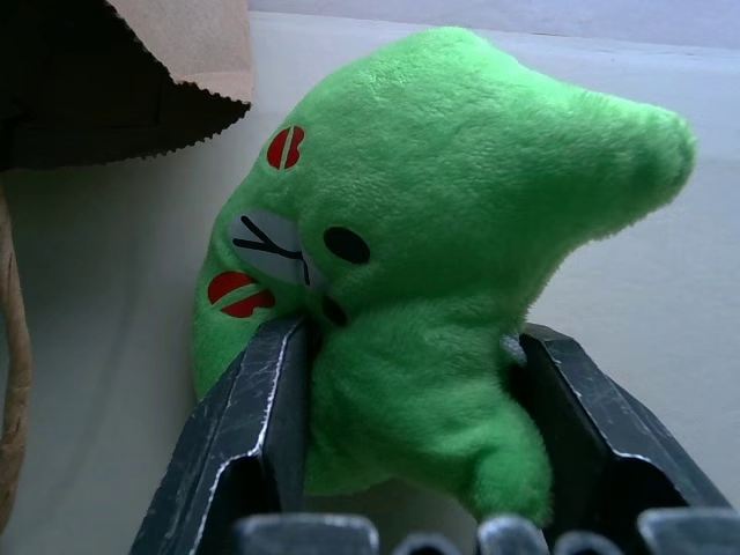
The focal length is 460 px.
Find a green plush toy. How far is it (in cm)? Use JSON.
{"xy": [429, 231], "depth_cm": 7.2}
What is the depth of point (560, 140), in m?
0.07
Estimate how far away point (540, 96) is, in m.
0.07
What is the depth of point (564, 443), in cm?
6.7
